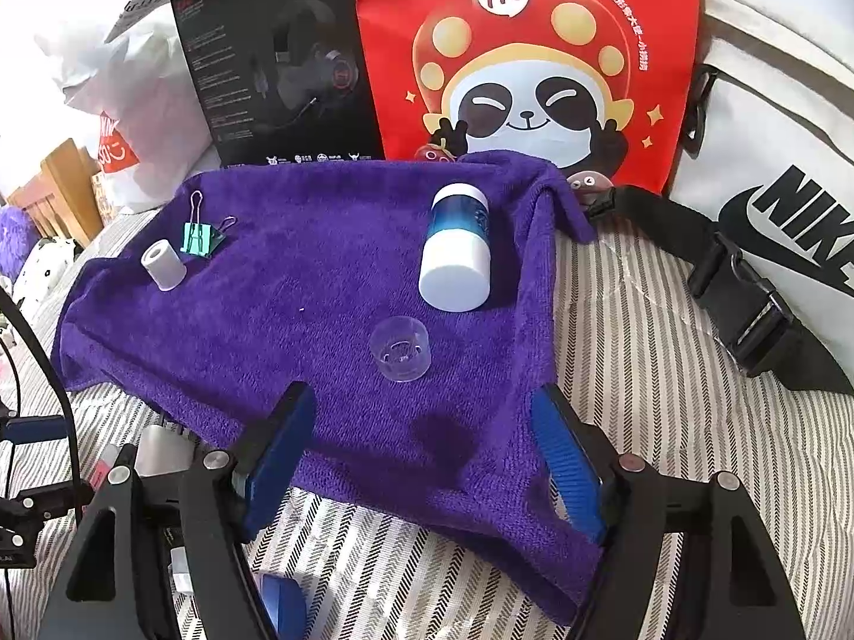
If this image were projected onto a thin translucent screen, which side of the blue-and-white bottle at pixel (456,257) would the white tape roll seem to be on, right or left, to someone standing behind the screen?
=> Right
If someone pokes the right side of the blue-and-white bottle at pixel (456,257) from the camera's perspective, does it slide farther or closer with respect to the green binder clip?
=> Closer
